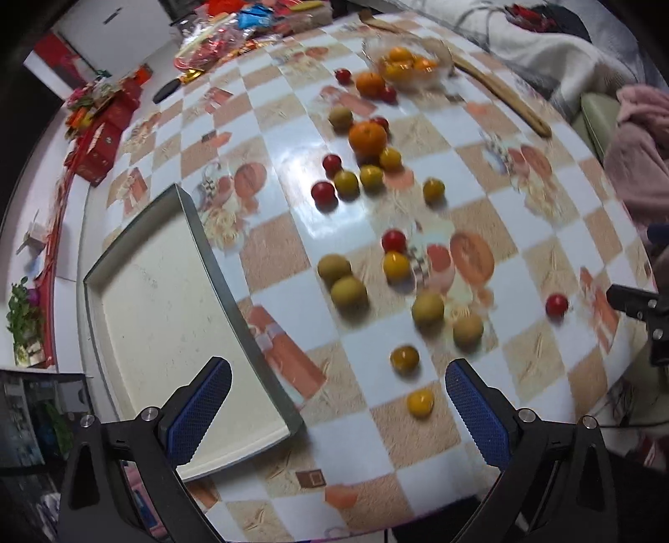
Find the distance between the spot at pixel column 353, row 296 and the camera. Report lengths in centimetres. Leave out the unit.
19.6
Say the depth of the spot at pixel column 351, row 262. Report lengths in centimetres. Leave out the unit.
22.6
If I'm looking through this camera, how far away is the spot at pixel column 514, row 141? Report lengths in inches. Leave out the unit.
8.9
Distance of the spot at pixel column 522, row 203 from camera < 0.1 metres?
no
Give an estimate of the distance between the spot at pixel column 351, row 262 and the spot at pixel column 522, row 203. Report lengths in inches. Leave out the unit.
7.7
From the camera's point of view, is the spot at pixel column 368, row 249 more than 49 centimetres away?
no
